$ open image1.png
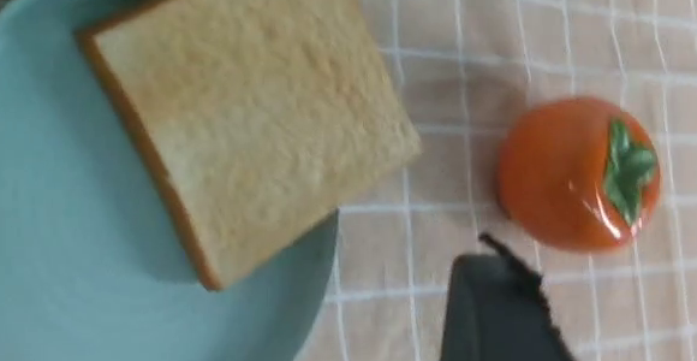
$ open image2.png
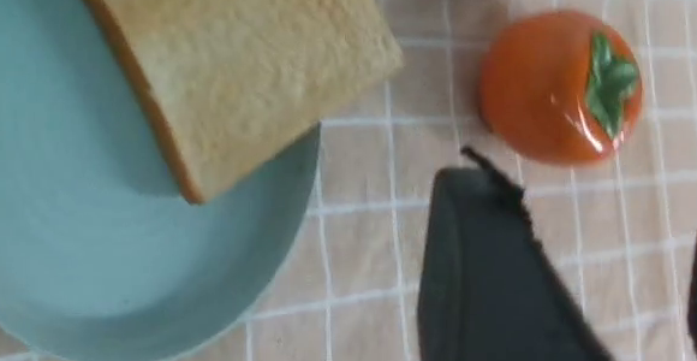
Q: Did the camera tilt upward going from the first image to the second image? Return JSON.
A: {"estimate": "no"}
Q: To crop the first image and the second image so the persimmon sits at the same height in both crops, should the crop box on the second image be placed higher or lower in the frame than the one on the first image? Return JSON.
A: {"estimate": "higher"}
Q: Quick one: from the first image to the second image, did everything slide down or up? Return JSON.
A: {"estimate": "up"}
